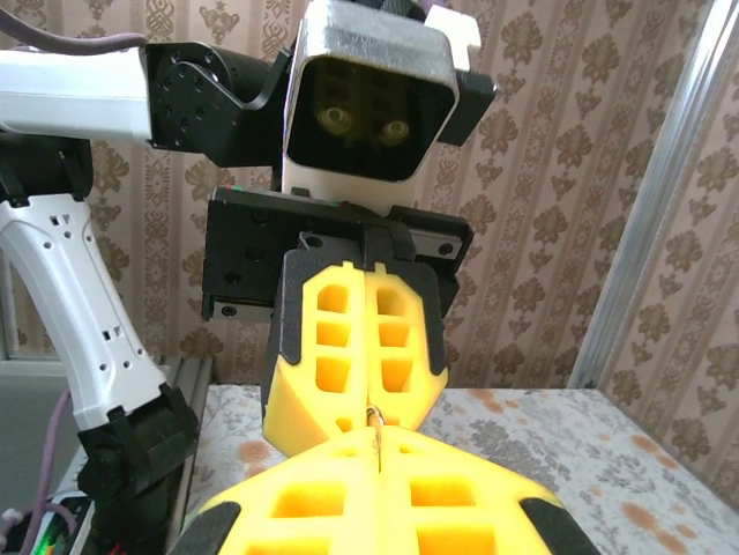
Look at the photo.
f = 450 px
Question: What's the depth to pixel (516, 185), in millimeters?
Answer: 747 mm

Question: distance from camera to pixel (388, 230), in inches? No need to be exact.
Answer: 6 in

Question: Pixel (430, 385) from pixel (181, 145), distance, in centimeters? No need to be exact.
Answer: 20 cm

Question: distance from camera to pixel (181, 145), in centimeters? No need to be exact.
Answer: 25 cm

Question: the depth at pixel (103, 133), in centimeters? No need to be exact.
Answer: 29 cm

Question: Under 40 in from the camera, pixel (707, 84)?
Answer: Yep

